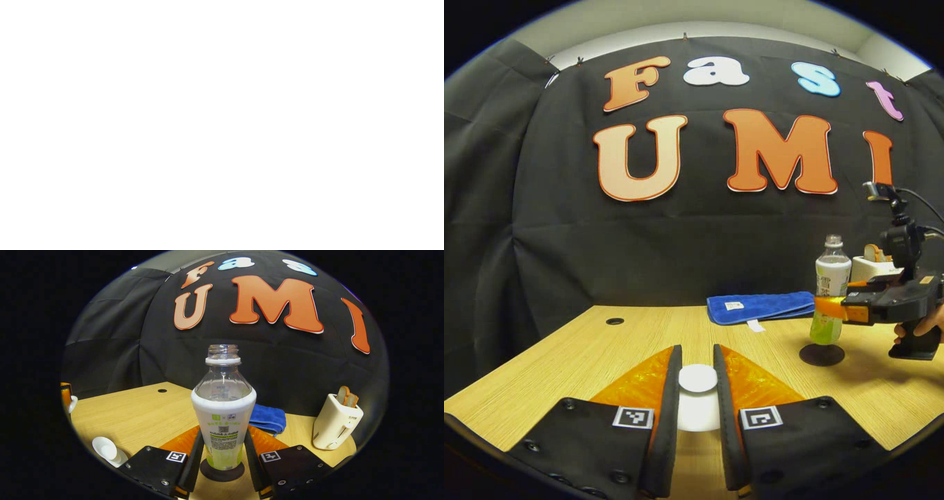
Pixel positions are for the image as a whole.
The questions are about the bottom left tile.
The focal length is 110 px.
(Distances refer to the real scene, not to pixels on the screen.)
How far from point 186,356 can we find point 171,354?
0.358 feet

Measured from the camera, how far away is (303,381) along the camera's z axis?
11.80 inches

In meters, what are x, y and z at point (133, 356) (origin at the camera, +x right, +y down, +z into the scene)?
(-0.636, -0.175, 0.593)

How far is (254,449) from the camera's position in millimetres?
80

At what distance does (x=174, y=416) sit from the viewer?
0.309 meters

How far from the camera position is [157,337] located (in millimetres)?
573

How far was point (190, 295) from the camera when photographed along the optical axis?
42.4 cm

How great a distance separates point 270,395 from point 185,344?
1.490 feet

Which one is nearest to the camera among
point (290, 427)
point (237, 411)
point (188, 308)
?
point (237, 411)

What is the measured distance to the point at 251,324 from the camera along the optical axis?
0.329 meters

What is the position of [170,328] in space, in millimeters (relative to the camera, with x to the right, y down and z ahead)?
(-298, -312, 520)

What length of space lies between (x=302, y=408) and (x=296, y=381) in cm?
13.3

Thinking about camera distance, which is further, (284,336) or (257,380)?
(257,380)

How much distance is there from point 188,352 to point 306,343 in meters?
0.494

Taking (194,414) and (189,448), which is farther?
(194,414)

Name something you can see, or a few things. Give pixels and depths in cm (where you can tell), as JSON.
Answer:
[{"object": "toaster", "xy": [335, 422]}, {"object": "coaster", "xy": [222, 472]}, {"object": "water bottle", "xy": [223, 412]}, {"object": "table", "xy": [139, 412], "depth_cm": 28.0}, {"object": "teacup", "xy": [106, 451]}, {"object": "folded towel", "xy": [268, 419], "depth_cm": 30.2}]

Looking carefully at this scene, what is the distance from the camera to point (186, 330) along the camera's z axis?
0.477m

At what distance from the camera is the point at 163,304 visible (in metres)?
0.522
